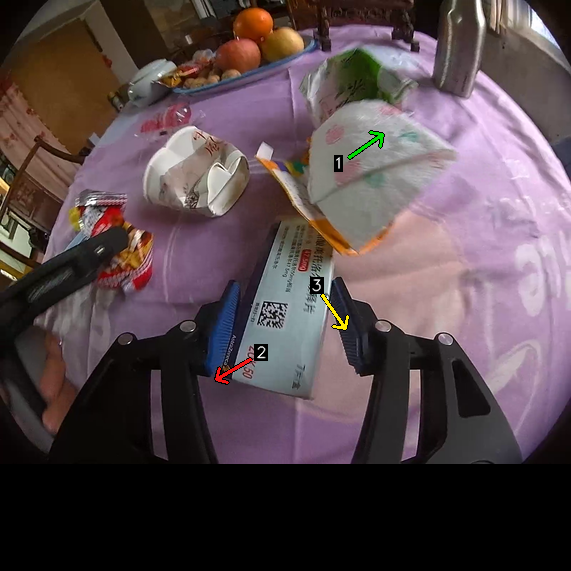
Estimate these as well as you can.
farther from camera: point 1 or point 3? Point 1, I'd say.
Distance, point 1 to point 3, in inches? Estimated: 4.1in.
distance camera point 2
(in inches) About 4.6in.
